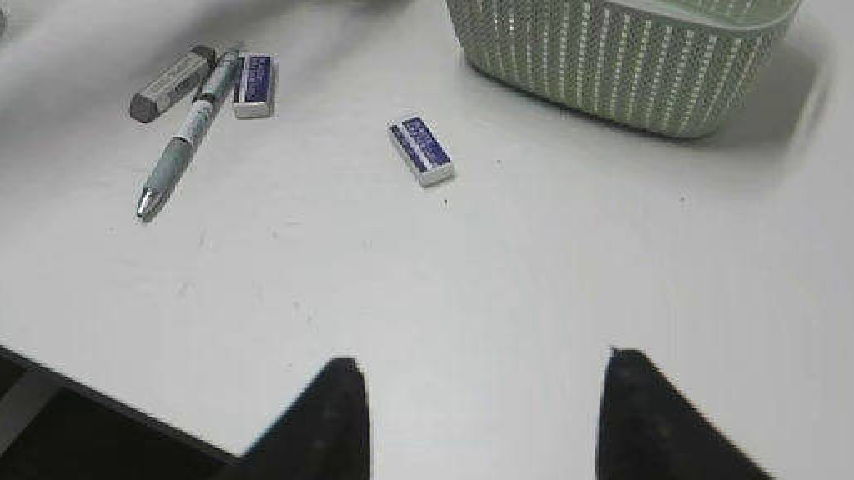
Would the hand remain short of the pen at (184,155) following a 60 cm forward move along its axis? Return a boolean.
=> False
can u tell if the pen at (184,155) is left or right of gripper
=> Left
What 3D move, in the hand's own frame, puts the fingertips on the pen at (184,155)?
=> 16.1 cm to the left, 6.7 cm down and 33.8 cm forward
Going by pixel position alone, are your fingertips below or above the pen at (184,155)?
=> Below
